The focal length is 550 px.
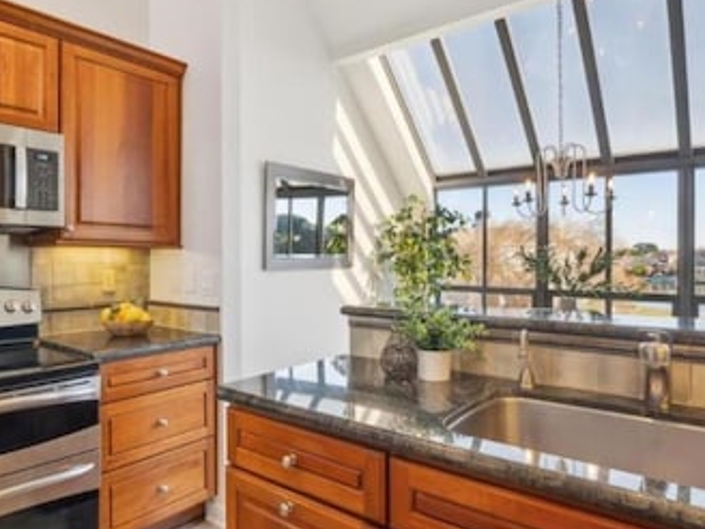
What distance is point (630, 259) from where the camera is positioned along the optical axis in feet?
19.1

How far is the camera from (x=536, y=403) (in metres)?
1.61

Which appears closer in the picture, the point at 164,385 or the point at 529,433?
the point at 529,433

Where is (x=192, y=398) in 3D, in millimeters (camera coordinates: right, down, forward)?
(-789, 649, 2618)

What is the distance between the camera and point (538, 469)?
1089 millimetres

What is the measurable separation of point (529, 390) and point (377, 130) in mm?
4655

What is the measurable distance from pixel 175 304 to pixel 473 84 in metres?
4.21

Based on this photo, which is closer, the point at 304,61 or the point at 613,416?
the point at 613,416

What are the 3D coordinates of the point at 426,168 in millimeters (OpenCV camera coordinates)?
(845, -1149, 6649)

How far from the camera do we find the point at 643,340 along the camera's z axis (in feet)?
5.21

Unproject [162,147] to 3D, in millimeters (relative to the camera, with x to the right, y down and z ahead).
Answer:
(-1022, -624, 2829)

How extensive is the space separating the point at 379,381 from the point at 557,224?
16.2 ft

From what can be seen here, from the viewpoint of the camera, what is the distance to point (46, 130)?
2343 mm

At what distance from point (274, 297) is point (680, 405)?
213 cm

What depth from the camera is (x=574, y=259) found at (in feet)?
19.5

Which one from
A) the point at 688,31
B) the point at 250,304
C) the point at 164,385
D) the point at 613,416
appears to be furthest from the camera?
the point at 688,31

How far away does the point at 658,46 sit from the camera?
5052 millimetres

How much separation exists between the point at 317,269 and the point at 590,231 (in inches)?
142

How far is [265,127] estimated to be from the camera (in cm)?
317

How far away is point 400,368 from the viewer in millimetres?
1749

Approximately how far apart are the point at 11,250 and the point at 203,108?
119cm

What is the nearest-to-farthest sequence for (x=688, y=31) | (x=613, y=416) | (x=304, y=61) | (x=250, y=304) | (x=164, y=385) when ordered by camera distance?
(x=613, y=416), (x=164, y=385), (x=250, y=304), (x=304, y=61), (x=688, y=31)

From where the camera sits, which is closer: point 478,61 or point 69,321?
point 69,321
